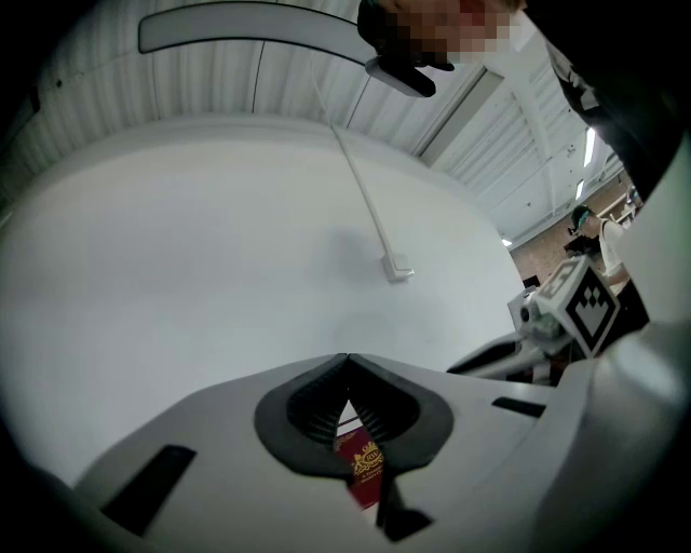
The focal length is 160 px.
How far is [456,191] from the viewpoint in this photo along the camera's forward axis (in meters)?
1.255

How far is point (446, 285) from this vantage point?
2.025ft

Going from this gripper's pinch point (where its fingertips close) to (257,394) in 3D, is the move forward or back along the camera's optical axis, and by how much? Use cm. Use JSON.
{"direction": "back", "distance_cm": 5.7}

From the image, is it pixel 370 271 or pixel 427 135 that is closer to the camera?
pixel 370 271

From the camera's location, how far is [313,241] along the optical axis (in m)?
0.455

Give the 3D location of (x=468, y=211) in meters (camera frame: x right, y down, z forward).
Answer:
(1.035, -0.547, 1.160)

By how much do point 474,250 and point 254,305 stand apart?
1194 millimetres

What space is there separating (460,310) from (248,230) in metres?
0.813

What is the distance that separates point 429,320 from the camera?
509mm

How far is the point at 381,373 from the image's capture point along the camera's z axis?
7.8cm

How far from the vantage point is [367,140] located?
95.6 centimetres

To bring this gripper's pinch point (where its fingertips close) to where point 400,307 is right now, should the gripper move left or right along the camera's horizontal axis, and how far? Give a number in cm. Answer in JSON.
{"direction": "right", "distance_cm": 15.4}

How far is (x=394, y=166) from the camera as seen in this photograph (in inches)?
35.69

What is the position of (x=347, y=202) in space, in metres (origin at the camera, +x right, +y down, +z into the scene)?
(-0.001, -0.270, 0.579)

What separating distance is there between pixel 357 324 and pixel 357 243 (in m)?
0.254

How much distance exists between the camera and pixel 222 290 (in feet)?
1.020

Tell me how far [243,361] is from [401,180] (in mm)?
1054

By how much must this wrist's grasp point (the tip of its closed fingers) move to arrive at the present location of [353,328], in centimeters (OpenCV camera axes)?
(0.8, 8.3, 28.7)

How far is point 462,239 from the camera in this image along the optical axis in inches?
34.23

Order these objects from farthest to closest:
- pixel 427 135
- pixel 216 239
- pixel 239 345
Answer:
1. pixel 427 135
2. pixel 216 239
3. pixel 239 345

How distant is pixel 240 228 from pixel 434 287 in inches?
26.57

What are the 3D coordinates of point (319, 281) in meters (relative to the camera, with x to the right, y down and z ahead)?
(-0.072, 0.017, 0.413)

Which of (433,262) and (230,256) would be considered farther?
(433,262)

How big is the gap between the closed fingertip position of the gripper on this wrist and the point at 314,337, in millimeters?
271

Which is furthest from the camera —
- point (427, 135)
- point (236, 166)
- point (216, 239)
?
point (427, 135)

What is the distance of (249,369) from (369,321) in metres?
0.304
